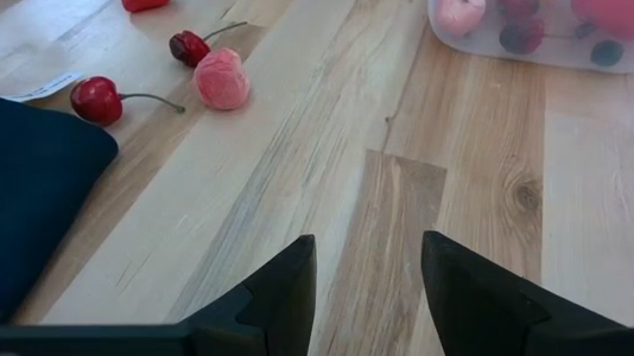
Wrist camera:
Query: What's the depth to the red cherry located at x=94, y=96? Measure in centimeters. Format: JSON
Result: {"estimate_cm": 19.1}
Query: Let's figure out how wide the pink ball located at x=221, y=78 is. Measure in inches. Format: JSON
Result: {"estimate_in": 1.0}
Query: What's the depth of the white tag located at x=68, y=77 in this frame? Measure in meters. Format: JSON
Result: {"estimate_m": 0.221}
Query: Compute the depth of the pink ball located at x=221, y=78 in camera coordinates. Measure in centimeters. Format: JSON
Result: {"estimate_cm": 19.6}
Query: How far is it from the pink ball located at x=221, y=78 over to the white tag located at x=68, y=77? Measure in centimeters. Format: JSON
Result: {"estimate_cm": 10.0}
